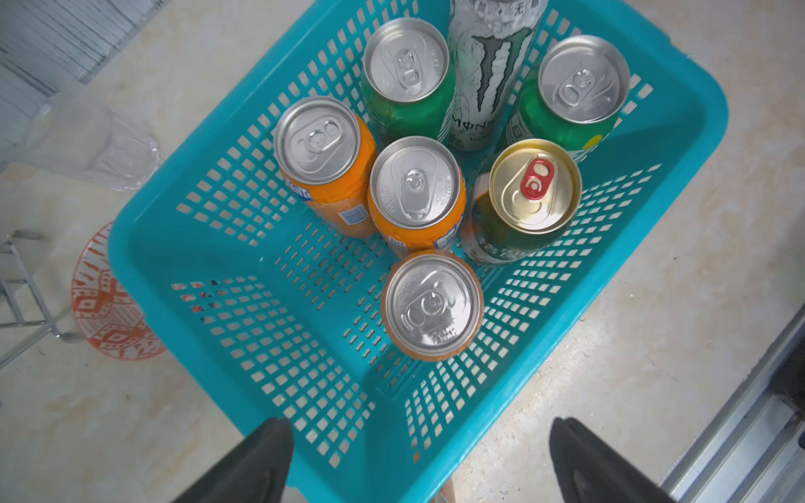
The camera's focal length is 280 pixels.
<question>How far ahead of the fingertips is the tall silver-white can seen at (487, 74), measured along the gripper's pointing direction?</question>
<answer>15.6 cm</answer>
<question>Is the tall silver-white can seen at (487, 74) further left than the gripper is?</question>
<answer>no</answer>
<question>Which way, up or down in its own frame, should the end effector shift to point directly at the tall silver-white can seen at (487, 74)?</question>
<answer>up</answer>
